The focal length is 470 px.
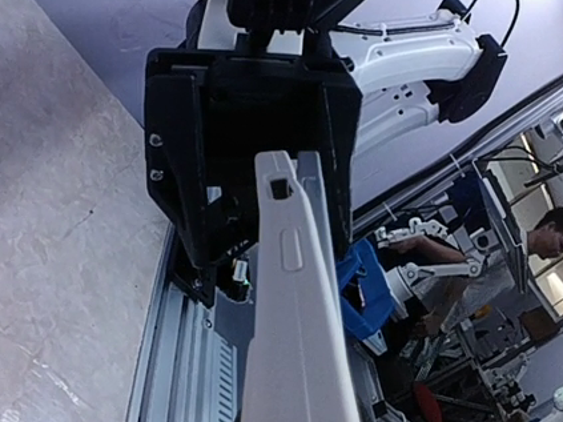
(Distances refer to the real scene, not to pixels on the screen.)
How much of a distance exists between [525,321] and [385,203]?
3.278m

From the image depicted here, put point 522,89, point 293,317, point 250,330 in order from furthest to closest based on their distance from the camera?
1. point 522,89
2. point 250,330
3. point 293,317

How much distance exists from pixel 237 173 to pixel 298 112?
0.043 meters

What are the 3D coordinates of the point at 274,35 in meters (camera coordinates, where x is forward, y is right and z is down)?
(0.214, -0.003, -0.084)

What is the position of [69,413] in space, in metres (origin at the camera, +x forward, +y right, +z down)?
(0.283, -0.146, 0.141)

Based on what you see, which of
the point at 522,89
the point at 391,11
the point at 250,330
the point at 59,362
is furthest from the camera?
the point at 522,89

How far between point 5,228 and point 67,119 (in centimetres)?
19.8

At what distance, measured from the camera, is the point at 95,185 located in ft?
1.540

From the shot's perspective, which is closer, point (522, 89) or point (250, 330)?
point (250, 330)

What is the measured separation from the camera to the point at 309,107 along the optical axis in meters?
0.223

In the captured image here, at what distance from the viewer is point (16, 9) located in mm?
488

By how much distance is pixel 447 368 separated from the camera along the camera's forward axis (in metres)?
3.457

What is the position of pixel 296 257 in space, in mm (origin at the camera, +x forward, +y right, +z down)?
(109, 3, 11)

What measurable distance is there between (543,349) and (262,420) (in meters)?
3.860

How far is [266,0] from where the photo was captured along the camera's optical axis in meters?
0.170

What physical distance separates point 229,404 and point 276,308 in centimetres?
39.6

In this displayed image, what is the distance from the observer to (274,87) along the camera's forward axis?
0.212 m

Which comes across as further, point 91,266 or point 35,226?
point 91,266

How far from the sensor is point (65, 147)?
1.489ft

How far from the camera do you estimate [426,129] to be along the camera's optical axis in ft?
2.516

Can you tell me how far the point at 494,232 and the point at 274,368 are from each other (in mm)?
907

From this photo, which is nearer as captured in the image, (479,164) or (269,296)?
(269,296)

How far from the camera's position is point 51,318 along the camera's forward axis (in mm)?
319
